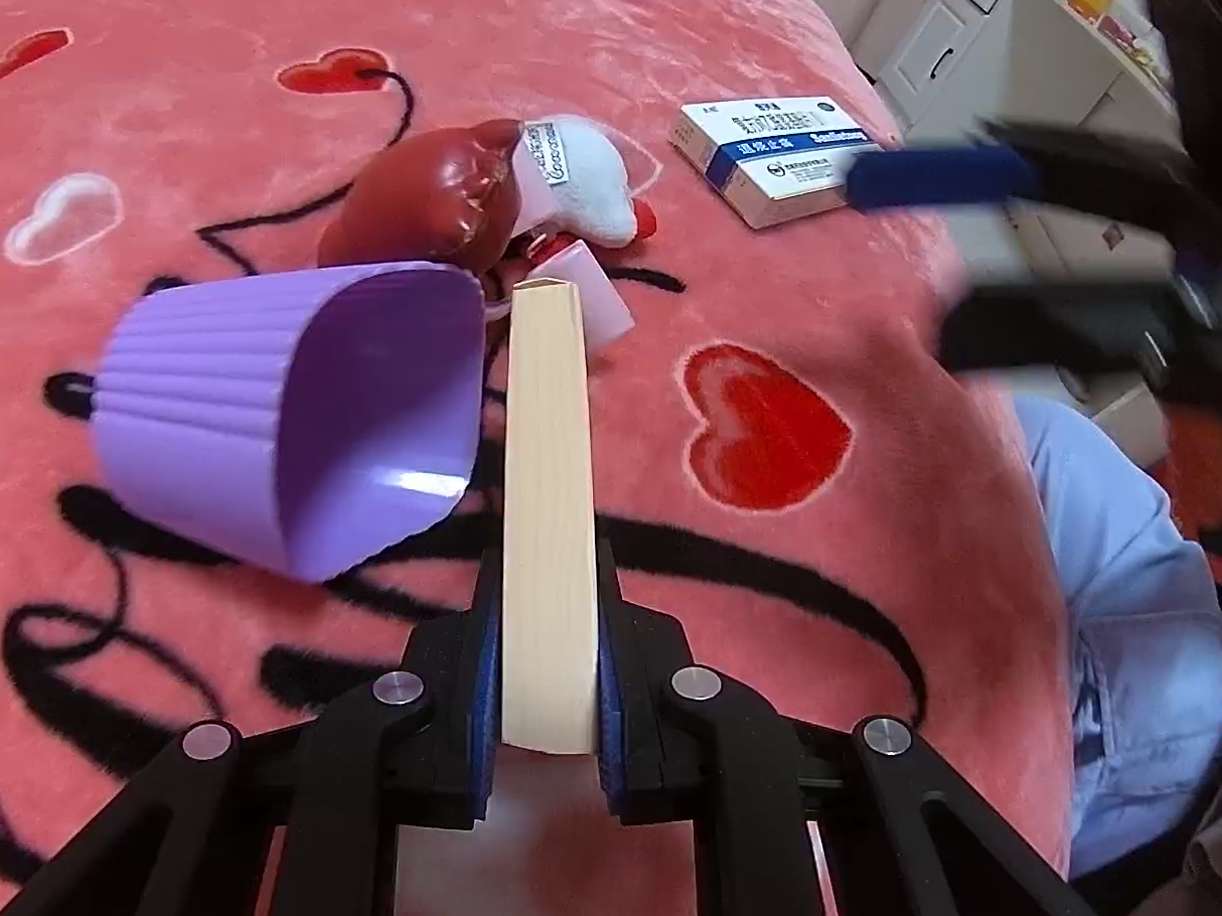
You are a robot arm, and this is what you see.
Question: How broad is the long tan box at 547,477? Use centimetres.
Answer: Looks like 1.5 centimetres.

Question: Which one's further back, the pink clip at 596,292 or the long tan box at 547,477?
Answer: Probably the pink clip.

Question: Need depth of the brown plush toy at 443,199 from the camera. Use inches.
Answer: Somewhere near 4.7 inches.

